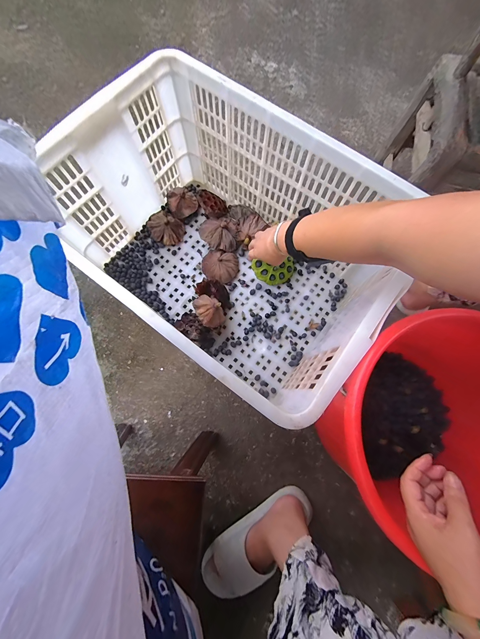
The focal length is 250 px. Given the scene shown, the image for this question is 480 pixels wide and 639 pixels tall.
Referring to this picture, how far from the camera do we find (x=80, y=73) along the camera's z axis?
84.9 cm

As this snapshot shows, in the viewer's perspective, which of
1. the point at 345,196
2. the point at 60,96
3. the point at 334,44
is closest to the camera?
the point at 345,196

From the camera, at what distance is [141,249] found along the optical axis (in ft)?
2.201

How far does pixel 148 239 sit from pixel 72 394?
2.076 ft

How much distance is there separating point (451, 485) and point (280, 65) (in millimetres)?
1225

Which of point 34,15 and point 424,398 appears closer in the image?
point 424,398

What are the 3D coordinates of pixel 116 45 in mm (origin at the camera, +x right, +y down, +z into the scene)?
(-445, -989, 911)

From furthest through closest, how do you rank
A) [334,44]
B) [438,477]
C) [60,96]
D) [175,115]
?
[334,44]
[60,96]
[175,115]
[438,477]

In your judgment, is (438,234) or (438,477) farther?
(438,477)

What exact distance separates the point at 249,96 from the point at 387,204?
349 millimetres

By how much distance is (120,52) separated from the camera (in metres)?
0.904

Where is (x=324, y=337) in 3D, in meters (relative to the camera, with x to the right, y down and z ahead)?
(0.205, 0.043, 0.616)

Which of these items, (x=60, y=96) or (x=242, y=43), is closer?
(x=60, y=96)

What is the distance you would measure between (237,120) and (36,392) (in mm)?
576

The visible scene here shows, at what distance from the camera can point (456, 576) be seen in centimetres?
23.2

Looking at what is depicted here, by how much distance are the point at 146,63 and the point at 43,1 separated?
106.6cm

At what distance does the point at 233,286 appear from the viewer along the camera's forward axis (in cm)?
64.9

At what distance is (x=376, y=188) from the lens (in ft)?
1.391

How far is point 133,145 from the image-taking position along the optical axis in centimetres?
52.7

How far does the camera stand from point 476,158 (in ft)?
1.401

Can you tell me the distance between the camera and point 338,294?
0.644 meters

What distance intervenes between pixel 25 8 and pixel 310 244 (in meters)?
1.500

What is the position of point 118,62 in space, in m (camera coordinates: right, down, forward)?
(-0.424, -0.900, 0.885)
